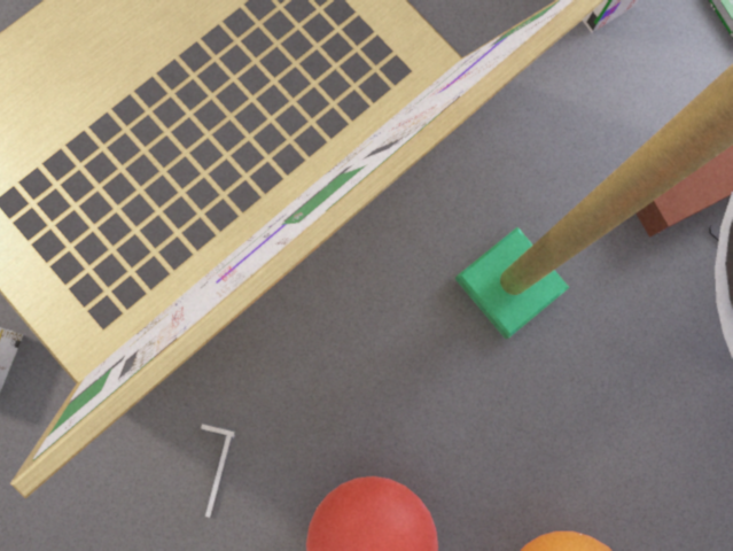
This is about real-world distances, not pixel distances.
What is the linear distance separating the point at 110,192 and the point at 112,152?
2.7cm

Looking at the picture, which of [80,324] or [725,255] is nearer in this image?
[725,255]

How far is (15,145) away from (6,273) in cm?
8.5

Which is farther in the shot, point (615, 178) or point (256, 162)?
point (256, 162)

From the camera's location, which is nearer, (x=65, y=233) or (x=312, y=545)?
(x=312, y=545)

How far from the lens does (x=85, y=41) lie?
531 millimetres

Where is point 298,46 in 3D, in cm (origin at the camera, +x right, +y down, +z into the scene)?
(-4.6, -15.4, 53.5)

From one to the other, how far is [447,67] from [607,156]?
0.409 ft

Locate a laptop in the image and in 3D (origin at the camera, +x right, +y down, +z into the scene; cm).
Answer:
(204,165), at (-10.5, -7.1, 51.7)

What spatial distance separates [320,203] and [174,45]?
0.23 meters

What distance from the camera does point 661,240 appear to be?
0.53 metres

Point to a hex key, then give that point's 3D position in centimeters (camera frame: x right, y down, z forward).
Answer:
(220, 464), at (-9.0, 11.7, 49.2)

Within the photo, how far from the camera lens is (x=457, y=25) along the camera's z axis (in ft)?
1.82

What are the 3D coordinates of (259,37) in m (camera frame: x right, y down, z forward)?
(-0.072, -0.160, 0.535)

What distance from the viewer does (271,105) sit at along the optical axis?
52.6cm

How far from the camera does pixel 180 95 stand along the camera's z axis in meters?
0.53

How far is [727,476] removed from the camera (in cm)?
50.6

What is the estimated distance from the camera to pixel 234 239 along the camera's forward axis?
20.09 inches

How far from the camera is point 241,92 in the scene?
20.76 inches
